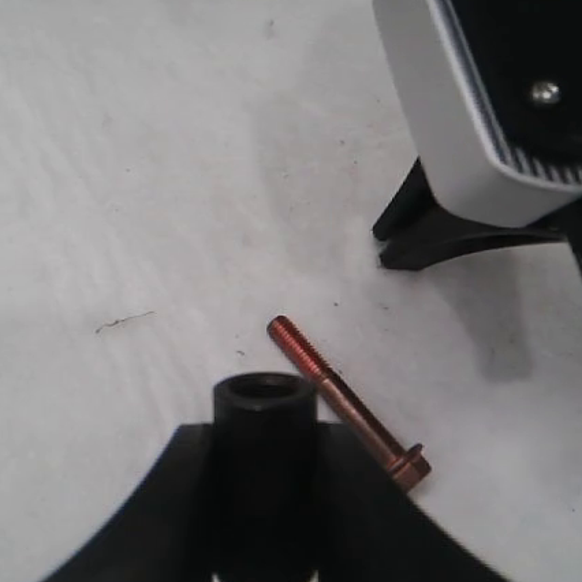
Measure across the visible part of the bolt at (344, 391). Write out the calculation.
Physical span ≈ 7.2 cm
Edge pixels: (279, 317), (421, 478)
Span in pixels = sqrt((421 - 279)^2 + (478 - 317)^2) = 215 px
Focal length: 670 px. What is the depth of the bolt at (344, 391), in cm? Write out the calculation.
Distance = focal length * physical span / span in pixels = 670 * 7.2 / 215 = 22.4 cm
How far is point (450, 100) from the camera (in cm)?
13.6
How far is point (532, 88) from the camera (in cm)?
13.4
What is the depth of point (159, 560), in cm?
7.5
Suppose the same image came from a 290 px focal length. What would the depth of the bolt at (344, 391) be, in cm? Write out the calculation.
Distance = focal length * physical span / span in pixels = 290 * 7.2 / 215 = 9.7 cm
